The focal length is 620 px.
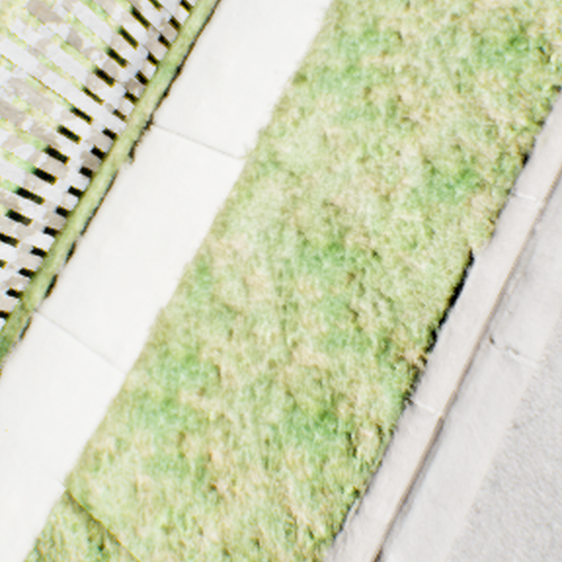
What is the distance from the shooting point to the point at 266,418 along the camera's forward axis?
3977 mm

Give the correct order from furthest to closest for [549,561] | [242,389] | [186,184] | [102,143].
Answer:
[102,143] → [186,184] → [242,389] → [549,561]

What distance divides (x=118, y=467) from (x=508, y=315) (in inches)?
108

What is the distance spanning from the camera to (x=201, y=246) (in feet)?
15.2

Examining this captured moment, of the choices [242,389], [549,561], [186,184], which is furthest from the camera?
[186,184]

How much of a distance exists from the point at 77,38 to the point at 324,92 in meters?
2.01

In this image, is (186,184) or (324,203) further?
(186,184)

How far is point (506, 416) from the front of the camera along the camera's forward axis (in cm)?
340

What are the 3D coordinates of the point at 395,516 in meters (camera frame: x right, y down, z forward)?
(0.65, 1.29, 3.56)

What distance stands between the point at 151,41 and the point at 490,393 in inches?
158

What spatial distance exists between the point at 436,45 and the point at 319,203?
1.37 meters

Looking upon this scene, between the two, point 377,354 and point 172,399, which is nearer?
point 377,354

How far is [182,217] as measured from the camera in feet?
15.8

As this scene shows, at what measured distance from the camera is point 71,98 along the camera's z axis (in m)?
5.04

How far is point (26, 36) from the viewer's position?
15.0 ft

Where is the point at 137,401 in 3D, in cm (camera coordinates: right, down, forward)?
(-97, 81, 450)

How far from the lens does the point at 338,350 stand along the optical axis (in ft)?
12.7

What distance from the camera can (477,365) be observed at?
11.7 feet

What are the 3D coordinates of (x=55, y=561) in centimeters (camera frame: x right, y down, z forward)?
(-147, 183, 444)

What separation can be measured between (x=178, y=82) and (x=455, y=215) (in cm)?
280

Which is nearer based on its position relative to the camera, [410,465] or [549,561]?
[549,561]

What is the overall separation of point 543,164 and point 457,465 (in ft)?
5.88

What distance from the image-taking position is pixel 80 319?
16.4 ft
